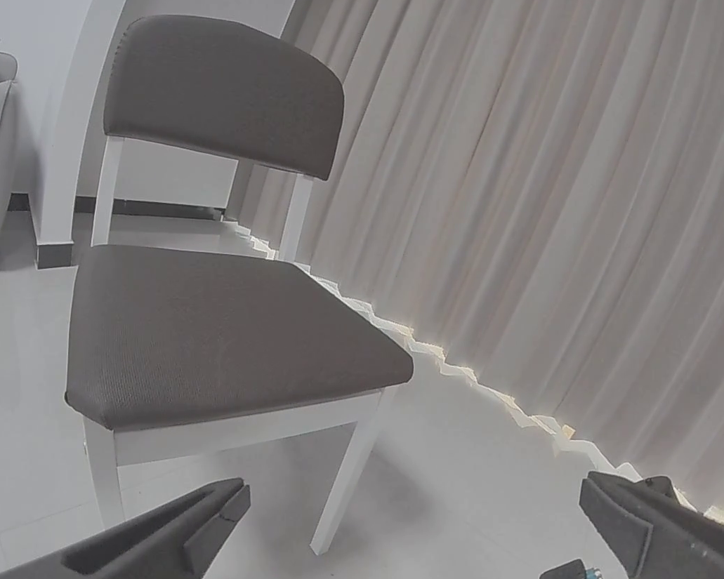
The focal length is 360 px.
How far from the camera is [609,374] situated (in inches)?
43.57

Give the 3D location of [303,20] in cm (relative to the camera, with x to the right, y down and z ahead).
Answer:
(-40.8, -169.1, 199.8)

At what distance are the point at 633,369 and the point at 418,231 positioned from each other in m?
1.03

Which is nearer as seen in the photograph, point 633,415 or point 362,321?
point 362,321

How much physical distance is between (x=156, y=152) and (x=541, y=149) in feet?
6.59

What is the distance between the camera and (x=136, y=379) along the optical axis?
0.26 metres

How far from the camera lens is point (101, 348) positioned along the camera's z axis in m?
0.28

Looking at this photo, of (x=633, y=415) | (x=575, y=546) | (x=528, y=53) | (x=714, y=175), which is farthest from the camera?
(x=528, y=53)

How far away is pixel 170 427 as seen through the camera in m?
0.29

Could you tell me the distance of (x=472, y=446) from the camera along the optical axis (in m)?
1.04

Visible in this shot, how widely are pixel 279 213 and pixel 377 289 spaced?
80.6 cm

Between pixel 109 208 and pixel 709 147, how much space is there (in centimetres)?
163.5

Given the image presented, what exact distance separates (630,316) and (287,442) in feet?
3.89

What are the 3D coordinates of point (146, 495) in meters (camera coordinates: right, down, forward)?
(-0.414, 0.377, 0.576)

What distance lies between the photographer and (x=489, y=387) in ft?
4.57

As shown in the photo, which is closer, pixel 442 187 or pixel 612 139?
pixel 612 139

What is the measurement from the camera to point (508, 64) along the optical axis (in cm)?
133.1

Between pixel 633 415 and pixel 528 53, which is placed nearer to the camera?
pixel 633 415

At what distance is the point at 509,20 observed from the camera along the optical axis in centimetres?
127.6

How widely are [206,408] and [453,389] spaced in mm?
1216

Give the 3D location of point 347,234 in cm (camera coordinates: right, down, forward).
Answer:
(-7.7, -28.2, 185.7)

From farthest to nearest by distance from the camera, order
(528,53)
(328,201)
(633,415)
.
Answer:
(328,201) > (528,53) > (633,415)

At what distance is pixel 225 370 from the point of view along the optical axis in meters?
0.32
